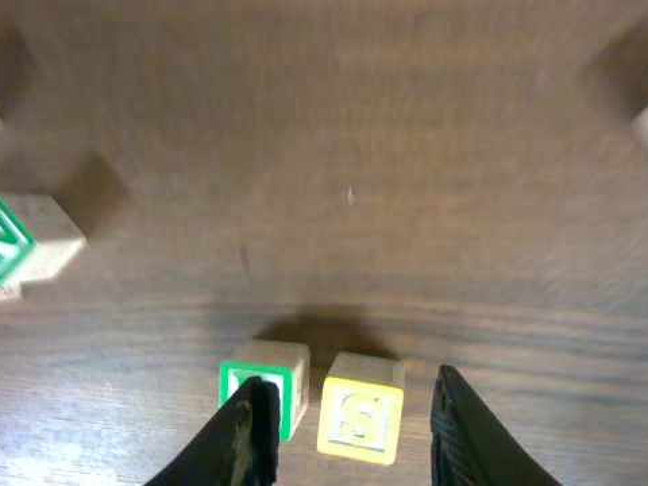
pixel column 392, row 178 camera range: 19.1 cm
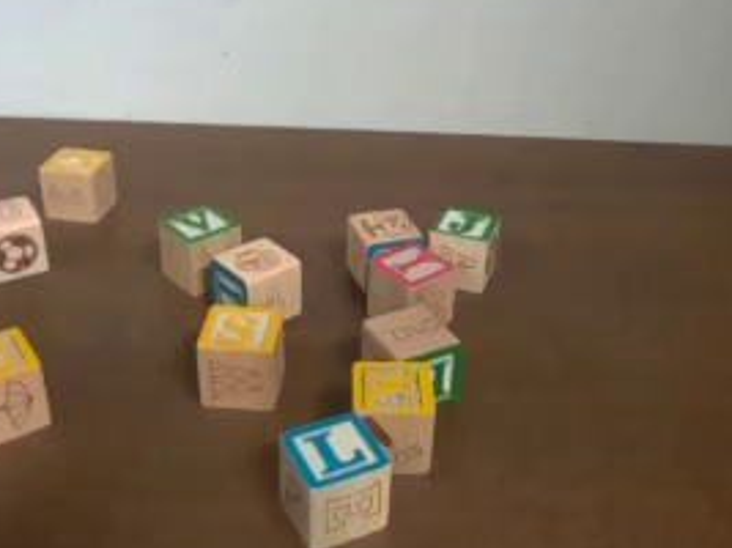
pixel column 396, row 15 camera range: 58.3 cm
